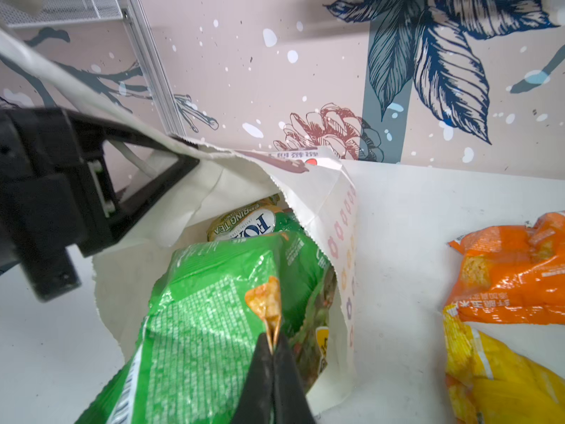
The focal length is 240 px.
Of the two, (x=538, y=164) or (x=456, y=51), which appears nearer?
(x=456, y=51)

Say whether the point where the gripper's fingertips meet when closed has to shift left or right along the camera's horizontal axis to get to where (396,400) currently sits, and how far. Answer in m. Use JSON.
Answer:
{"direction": "right", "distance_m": 0.106}

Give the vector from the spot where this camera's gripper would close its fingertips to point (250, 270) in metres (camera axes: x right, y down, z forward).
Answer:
(-0.011, -0.025, 0.012)

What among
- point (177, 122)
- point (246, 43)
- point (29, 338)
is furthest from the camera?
point (177, 122)

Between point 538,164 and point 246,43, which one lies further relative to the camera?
point 246,43

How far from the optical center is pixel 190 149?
163mm

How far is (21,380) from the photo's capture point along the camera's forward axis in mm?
261

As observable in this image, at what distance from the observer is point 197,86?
0.631 meters

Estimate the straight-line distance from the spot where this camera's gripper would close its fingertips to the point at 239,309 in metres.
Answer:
0.018

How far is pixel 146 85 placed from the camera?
2.092 ft

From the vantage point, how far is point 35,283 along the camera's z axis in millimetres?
84

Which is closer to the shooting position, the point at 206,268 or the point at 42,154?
the point at 42,154

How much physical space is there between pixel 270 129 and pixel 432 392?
21.86 inches

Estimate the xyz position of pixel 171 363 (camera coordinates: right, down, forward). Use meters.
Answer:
(-0.042, 0.054, 0.089)

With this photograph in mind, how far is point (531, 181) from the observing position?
42.8 cm

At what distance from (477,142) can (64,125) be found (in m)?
0.586

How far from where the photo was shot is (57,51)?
45.9 centimetres

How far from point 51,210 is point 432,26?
535 millimetres

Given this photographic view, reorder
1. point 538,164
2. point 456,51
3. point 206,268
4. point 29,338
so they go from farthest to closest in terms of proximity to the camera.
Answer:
point 538,164, point 456,51, point 29,338, point 206,268

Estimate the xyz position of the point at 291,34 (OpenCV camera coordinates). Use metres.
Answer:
(0.016, -0.337, 0.481)

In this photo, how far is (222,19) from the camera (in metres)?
0.513

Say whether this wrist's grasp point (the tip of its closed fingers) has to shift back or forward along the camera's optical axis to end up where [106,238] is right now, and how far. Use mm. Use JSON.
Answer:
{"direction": "forward", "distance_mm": 26}

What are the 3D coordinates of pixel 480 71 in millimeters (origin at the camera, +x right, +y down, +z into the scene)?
(326, -216, 404)

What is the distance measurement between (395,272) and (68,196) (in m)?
0.335

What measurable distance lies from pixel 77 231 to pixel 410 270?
0.342 meters

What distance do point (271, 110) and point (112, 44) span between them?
1.345ft

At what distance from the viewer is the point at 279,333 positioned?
9.0 cm
